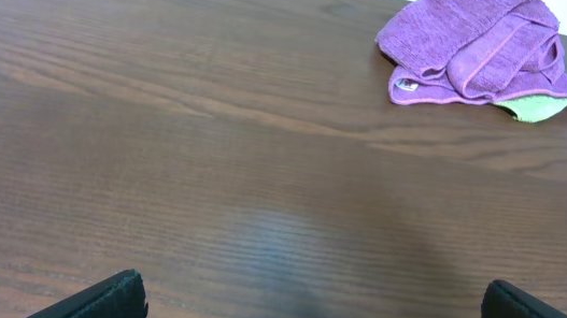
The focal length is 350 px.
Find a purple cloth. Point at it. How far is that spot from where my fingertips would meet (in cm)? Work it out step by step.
Where the fingertips would meet: pixel (311, 303), depth ≈ 9.5 cm
Purple cloth: pixel (477, 43), depth ≈ 38.6 cm
Ahead = object depth − fingertip depth = 38.6 − 9.5 = 29.1 cm
Right of the fingertips ≈ 18.4 cm
Down from the fingertips ≈ -18.2 cm
Straight-line distance = √(ahead² + right² + down²) = √(29.1² + 18.4² + (-18.2)²) = 38.9 cm
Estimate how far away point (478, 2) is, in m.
0.407
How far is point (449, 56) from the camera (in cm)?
38.1
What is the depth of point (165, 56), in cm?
35.4
